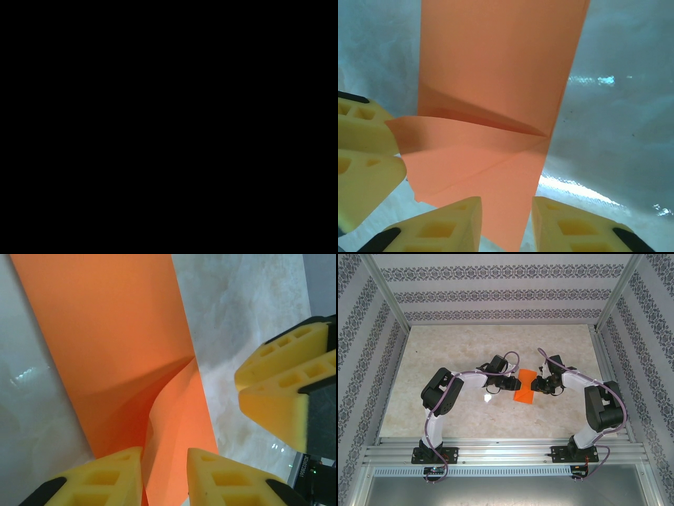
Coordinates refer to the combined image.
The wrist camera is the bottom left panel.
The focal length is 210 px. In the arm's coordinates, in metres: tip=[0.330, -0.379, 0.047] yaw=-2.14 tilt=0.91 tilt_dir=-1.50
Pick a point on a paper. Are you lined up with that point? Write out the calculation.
Paper: at (116, 332)
Spot straight below the gripper: (128, 444)
Gap right in the image ≈ -0.009 m
Gap up in the image ≈ 0.061 m
Image right, in the arm's axes = (cos(yaw), sin(yaw)) = (cos(-2.14), sin(-2.14)) = (-0.539, -0.842)
Image up, in the arm's axes = (-sin(yaw), cos(yaw)) = (0.842, -0.539)
Move = gap right × image right + gap up × image up = -0.009 × (-0.539, -0.842) + 0.061 × (0.842, -0.539) = (0.056, -0.025) m
New position = tip + move = (0.330, -0.379) + (0.056, -0.025) = (0.386, -0.404) m
Distance to move = √(0.056² + (-0.025)²) = 0.061 m
Lined up (within 0.02 m)? 0.061 ≥ 0.02, so no
